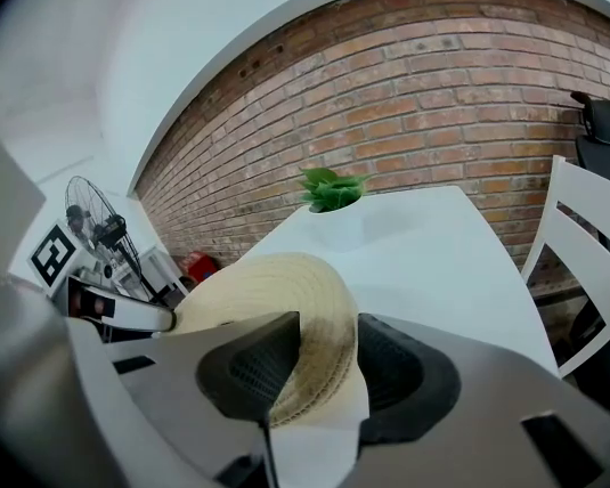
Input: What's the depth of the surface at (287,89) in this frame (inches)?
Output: around 19.8 in
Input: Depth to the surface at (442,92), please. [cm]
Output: around 30.1 cm
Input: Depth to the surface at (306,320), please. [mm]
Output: around 110 mm
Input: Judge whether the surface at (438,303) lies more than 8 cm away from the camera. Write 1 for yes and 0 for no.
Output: 1
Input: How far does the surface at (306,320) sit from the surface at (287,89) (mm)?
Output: around 734 mm
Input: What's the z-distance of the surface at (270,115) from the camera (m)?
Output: around 0.589 m
